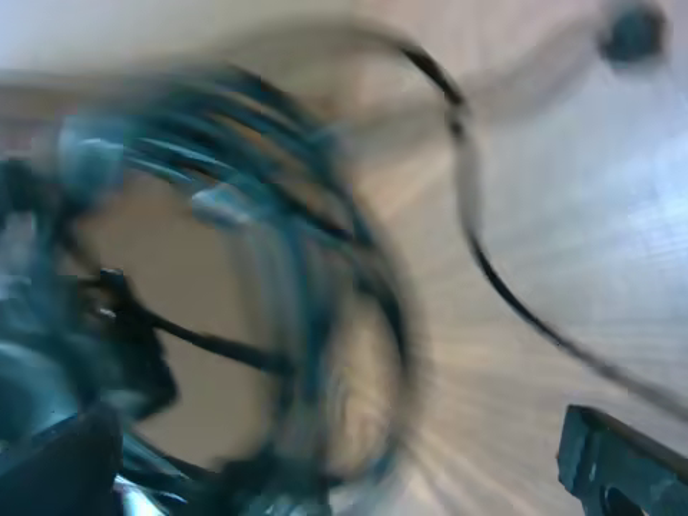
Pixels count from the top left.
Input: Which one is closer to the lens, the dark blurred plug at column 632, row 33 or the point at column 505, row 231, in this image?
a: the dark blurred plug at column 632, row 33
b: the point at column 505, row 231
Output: a
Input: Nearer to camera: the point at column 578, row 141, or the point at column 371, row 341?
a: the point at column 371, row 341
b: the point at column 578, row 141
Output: b
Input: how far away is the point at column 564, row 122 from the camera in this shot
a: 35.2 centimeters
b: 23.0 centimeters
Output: b
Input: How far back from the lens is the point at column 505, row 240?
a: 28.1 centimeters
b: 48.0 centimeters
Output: a
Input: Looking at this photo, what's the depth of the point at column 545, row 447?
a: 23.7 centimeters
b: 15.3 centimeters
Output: a
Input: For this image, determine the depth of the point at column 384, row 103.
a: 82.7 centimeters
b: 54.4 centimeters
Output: b
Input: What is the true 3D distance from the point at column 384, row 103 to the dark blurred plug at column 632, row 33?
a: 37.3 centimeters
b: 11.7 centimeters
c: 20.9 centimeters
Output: a
